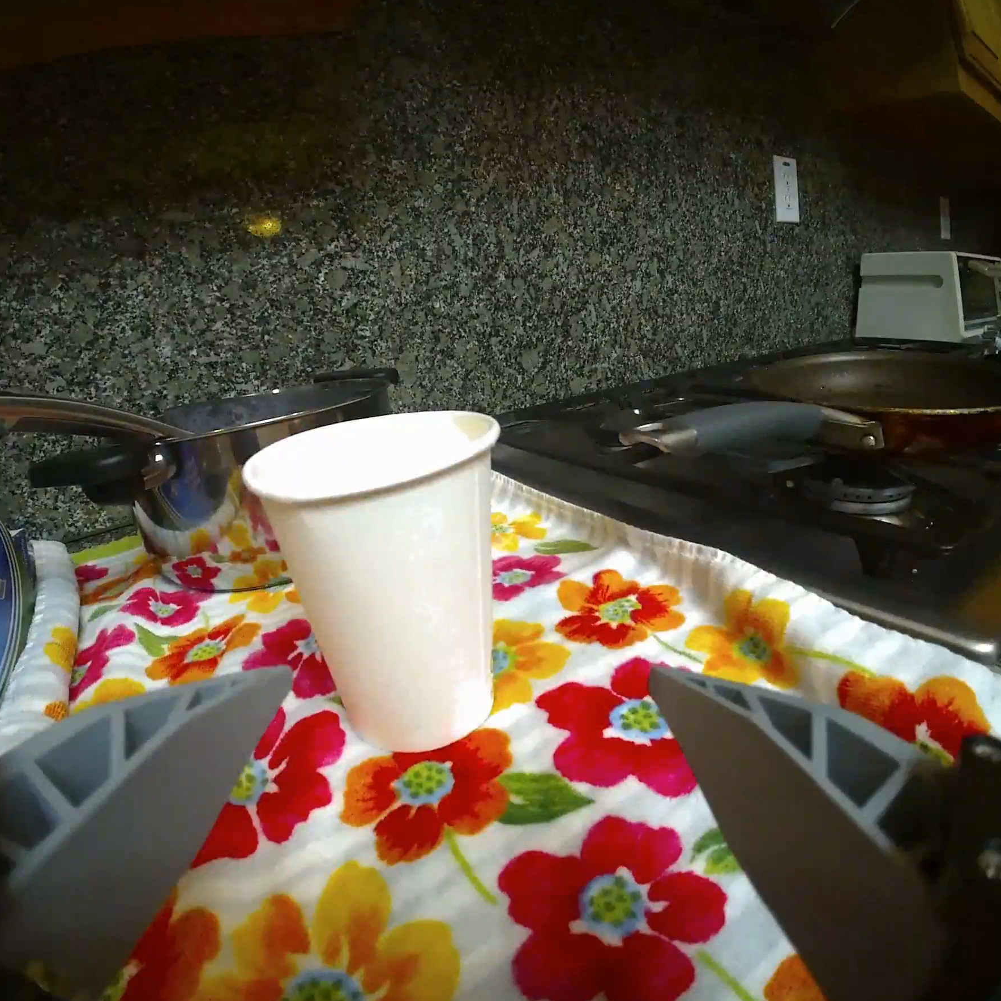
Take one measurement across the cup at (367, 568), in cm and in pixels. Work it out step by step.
True size ≈ 12.3 cm
Endpoints: (363, 738), (372, 418)
Apparent size = √((372 − 363)² + (738 − 418)²) = 320 px
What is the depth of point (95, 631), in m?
0.295
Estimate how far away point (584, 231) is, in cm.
69.1
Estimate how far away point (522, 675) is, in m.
0.226
